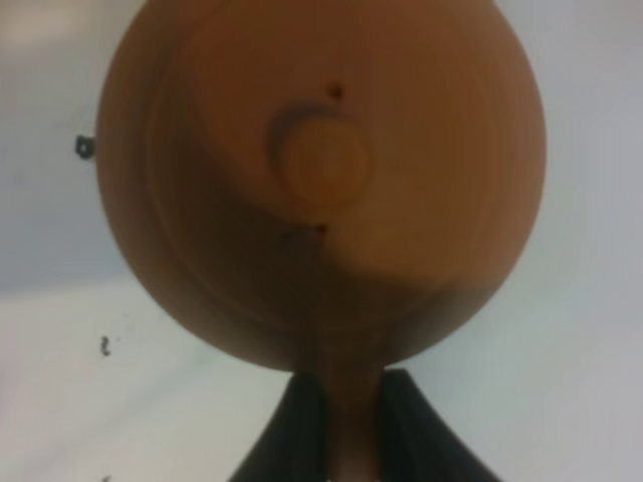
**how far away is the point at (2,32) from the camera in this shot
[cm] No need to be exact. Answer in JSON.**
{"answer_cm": 15}

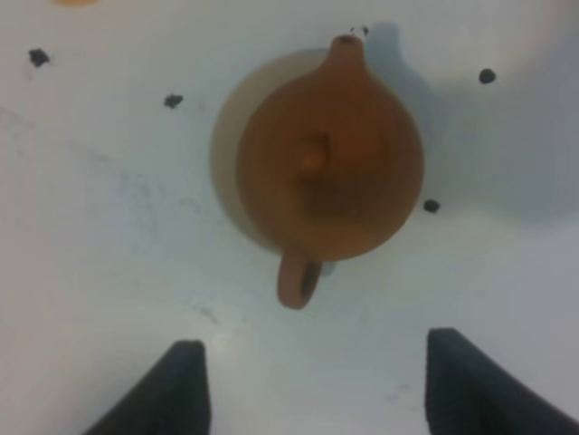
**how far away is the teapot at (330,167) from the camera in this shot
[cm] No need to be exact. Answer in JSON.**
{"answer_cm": 23}

